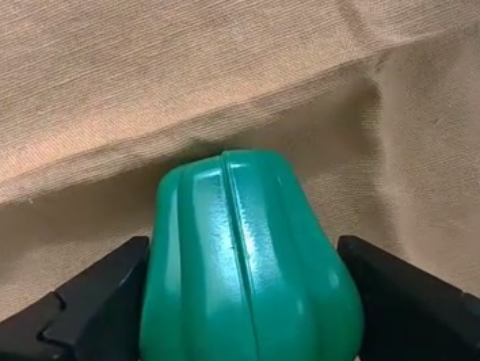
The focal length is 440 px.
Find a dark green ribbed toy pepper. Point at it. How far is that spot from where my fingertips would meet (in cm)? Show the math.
Where the fingertips would meet: pixel (252, 260), depth ≈ 11.0 cm
Dark green ribbed toy pepper: pixel (252, 327), depth ≈ 8.1 cm
Ahead = object depth − fingertip depth = 8.1 − 11.0 = -2.9 cm
Right of the fingertips ≈ -0.3 cm
Down from the fingertips ≈ 0.7 cm
Straight-line distance = √(ahead² + right² + down²) = √((-2.9)² + (-0.3)² + 0.7²) = 3.0 cm
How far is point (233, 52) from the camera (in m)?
0.10
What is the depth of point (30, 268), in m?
0.12
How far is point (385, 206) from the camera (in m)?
0.12
